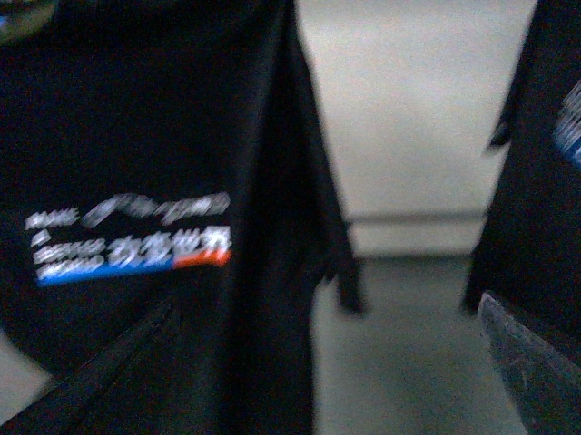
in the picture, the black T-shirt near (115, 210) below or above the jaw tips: Above.
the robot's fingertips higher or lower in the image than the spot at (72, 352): Higher.
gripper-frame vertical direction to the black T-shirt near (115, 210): Down.
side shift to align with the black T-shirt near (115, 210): Left by 0.18 metres.
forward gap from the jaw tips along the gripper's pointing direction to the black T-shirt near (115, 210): 0.23 metres.
